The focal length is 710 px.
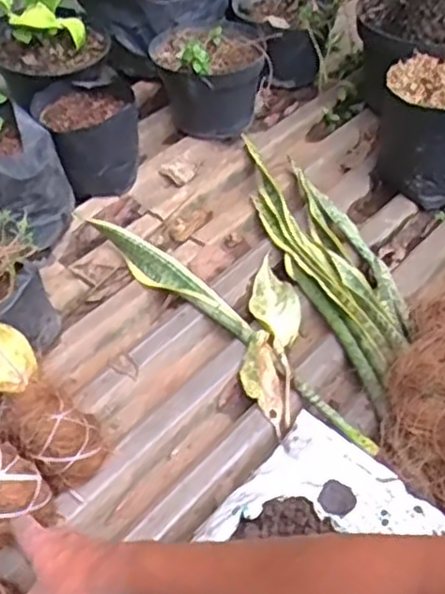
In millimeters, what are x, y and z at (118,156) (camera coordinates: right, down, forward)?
(-144, -196, 1019)

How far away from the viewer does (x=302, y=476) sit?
26.53 inches

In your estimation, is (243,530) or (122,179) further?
(122,179)

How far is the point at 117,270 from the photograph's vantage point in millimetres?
958

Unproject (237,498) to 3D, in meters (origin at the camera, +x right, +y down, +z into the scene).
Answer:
(0.013, 0.187, 0.652)

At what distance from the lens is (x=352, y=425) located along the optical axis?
2.536 ft

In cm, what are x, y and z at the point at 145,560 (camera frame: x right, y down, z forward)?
(-5.3, 18.1, 48.7)

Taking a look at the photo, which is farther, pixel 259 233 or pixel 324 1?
pixel 324 1

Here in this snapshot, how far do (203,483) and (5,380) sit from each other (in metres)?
0.229

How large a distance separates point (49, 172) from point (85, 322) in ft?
0.681

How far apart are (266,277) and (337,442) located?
0.274m

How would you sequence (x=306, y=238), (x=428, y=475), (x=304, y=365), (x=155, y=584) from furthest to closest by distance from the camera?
(x=306, y=238), (x=304, y=365), (x=428, y=475), (x=155, y=584)

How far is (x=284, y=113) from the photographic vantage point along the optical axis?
1.227 metres

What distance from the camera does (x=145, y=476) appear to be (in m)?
0.764

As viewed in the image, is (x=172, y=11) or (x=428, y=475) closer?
(x=428, y=475)

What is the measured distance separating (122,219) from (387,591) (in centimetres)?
77.2

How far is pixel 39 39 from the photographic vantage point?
41.05 inches

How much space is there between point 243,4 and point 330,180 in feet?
1.224

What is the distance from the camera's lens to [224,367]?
0.850 m

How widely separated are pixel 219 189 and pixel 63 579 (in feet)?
2.201

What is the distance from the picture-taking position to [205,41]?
1.113 meters

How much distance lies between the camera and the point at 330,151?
43.64 inches

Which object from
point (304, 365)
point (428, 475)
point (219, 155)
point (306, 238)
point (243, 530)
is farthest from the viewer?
point (219, 155)
